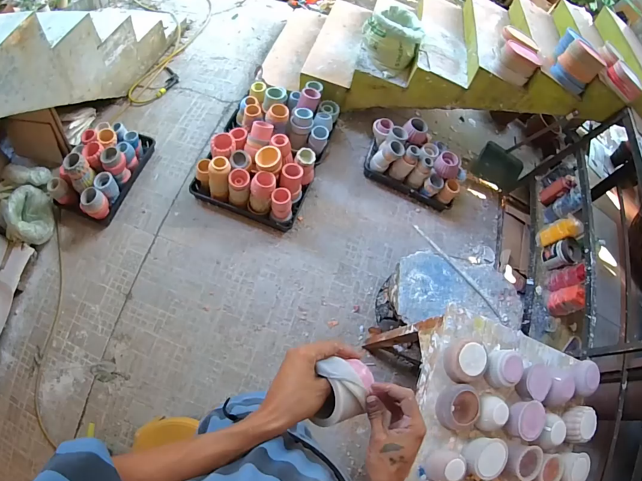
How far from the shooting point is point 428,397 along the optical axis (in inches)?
30.32

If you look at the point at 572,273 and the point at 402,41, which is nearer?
the point at 572,273

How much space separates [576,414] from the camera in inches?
29.87

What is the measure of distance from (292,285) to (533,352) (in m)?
1.00

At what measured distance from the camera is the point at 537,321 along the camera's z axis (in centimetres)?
138.4

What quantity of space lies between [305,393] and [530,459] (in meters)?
0.71

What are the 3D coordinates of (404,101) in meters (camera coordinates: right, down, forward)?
(0.403, -0.665, 1.636)

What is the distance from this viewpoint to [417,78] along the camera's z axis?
151.2 cm

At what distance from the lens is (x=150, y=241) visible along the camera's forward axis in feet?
4.84

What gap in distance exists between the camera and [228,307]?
1.47 m

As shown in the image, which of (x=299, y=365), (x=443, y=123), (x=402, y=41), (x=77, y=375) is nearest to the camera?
(x=299, y=365)

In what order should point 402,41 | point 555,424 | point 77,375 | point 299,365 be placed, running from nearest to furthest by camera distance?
1. point 299,365
2. point 555,424
3. point 77,375
4. point 402,41

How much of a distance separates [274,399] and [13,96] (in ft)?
4.69

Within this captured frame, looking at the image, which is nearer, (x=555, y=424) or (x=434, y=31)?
(x=555, y=424)

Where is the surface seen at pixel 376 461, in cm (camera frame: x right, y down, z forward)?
(7.0, 25.0, 36.5)

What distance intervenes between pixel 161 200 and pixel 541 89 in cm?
177.7

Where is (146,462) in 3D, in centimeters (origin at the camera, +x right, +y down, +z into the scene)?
(-18.1, 22.8, 30.1)

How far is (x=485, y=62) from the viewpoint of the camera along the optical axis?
51.86 inches

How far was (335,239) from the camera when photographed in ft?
5.46

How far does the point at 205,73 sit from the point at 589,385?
2238mm

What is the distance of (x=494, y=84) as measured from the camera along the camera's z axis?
1382 mm

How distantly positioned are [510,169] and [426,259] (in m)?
1.07
